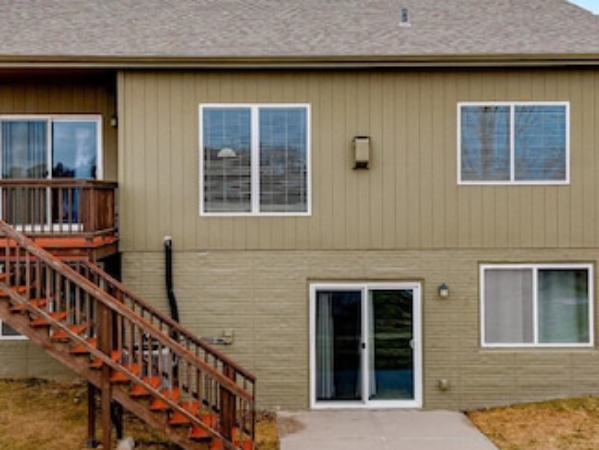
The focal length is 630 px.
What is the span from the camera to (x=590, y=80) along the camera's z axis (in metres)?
9.31

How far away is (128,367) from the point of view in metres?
7.39

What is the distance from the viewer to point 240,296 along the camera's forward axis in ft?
30.1

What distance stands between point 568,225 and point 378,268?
283cm

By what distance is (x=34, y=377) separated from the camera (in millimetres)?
9873

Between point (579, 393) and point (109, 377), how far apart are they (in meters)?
6.70

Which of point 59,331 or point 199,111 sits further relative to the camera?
point 199,111

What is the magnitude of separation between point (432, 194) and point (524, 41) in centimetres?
260

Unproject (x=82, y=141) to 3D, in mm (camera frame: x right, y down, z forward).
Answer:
(-3409, -1315, 9652)

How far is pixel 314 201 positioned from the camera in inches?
363

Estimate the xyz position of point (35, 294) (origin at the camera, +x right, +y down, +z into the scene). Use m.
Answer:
(-3.21, 0.84, 7.55)

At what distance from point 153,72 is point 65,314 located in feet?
11.9

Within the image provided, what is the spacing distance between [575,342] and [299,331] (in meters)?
4.05

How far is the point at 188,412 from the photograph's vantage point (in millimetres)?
7320

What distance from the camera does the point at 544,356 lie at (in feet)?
31.1

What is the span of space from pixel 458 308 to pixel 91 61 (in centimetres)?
632

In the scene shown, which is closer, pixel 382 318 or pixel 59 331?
pixel 59 331

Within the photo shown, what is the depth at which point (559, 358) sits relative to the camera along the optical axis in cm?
950

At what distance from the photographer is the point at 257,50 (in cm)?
881

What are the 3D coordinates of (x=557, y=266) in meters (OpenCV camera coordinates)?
(3.76, 0.59, 9.49)

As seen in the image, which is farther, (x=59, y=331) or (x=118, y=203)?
(x=118, y=203)
